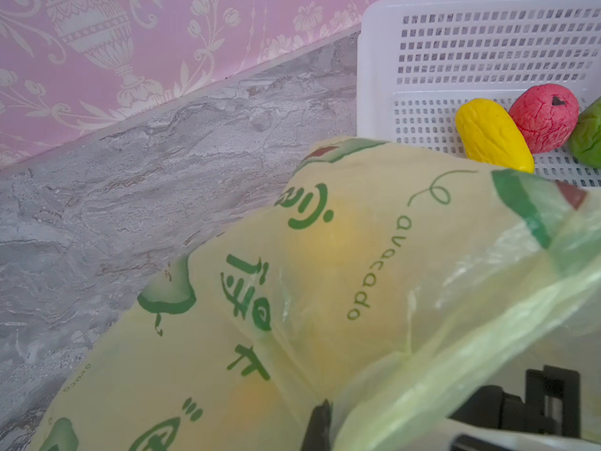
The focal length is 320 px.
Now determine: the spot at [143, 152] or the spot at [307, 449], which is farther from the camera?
The spot at [143, 152].

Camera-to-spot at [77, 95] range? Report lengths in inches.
19.0 inches.

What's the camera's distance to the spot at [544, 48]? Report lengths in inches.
15.4 inches.

